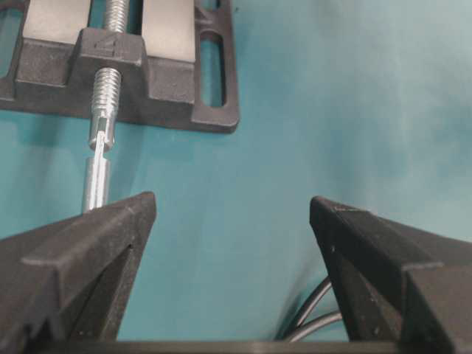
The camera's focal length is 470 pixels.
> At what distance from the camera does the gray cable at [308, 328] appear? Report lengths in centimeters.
Approximately 24.4 centimeters.
